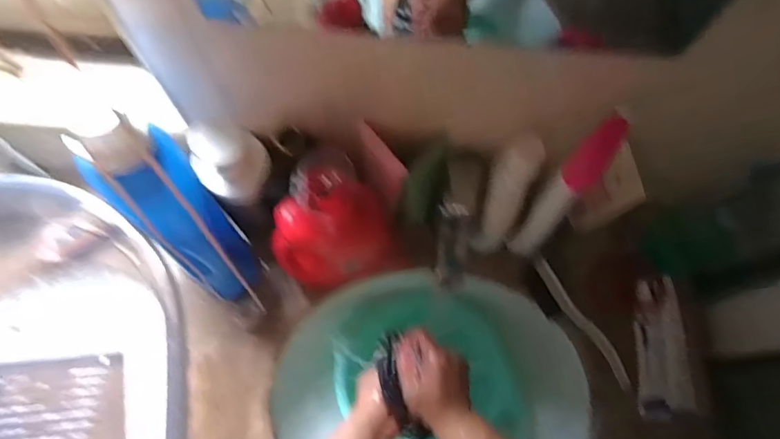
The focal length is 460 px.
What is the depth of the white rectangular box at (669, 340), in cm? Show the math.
Edge pixels: (646, 278), (670, 421)
Actual size ≈ 19.5 cm
Apparent size = √((670 − 646)² + (421 − 278)²) = 145 px
Distance from the camera = focal length × actual size / apparent size = 460 × 19.5 / 145 = 61.9 cm
